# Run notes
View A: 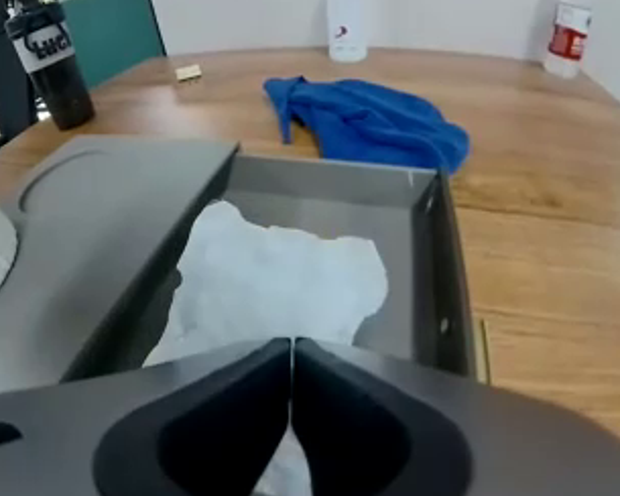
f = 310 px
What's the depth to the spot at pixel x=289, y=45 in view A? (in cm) 55.5
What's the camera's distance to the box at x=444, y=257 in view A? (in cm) 15.7
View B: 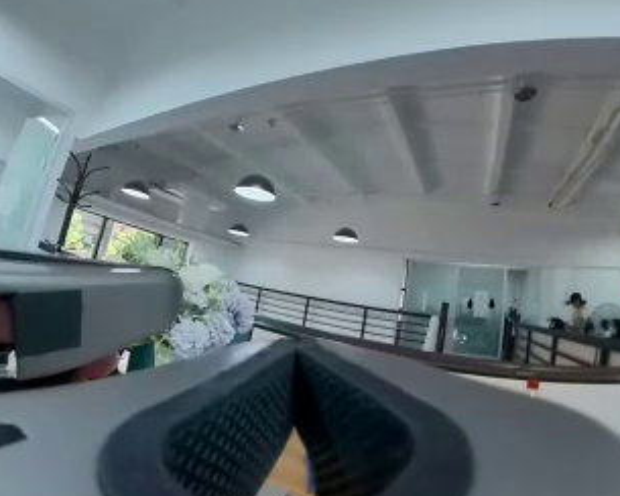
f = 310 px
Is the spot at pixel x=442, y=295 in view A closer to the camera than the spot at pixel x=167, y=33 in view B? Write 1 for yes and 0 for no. 1
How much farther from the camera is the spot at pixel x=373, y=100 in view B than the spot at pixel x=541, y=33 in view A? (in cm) 325.3
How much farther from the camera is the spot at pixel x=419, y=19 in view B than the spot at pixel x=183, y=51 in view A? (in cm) 49.4
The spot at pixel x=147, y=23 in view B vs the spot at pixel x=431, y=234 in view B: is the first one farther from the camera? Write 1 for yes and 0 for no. 0
